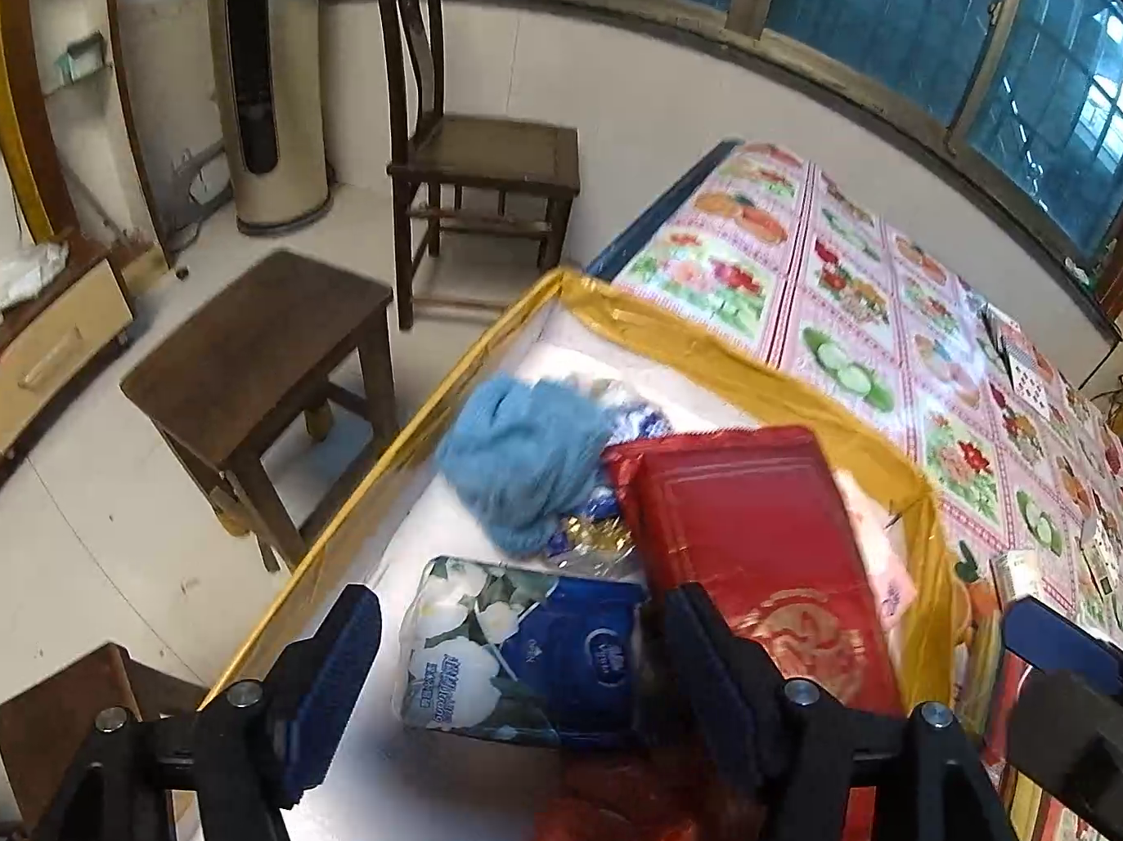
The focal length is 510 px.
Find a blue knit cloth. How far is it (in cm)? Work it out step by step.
Position in the image: (522, 449)
Edges: (479, 519), (569, 387)
Span in pixels = sqrt((569 - 479)^2 + (519 - 387)^2) = 160 px
Actual span: about 5.2 cm
Depth = focal length * actual span / span in pixels = 510 * 5.2 / 160 = 16.6 cm
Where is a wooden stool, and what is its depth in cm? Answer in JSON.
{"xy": [253, 360], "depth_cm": 59.5}
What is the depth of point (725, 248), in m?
0.33
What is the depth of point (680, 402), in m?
0.24
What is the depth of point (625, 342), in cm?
22.9
